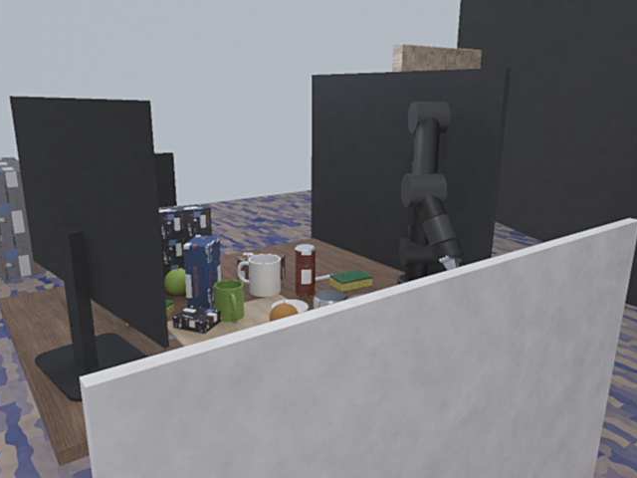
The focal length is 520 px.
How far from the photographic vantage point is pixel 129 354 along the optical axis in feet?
3.450

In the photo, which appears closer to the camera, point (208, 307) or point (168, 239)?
point (208, 307)

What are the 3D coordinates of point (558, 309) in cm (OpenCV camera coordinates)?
(42.3, 12.4, 92.4)

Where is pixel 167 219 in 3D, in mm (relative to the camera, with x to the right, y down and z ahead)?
(-405, -52, 1395)

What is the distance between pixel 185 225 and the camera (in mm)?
1423

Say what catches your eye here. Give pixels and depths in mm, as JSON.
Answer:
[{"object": "box", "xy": [202, 270], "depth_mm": 1274}, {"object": "sponge", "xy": [350, 280], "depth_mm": 1425}, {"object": "can", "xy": [305, 271], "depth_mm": 1349}, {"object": "mug", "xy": [229, 300], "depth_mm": 1210}]

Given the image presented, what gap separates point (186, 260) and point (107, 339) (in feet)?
0.855

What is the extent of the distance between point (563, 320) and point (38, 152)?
104.5 cm

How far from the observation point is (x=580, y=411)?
1084mm

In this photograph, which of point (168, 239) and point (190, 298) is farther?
point (168, 239)

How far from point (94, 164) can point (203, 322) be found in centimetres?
45.1

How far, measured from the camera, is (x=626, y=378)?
93.40 inches

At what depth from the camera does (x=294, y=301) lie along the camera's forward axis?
134.0cm

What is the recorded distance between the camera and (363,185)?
5.454ft

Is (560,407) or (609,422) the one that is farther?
(609,422)

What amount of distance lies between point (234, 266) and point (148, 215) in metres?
0.884

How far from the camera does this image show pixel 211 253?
1.281 metres

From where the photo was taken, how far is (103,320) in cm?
122.9
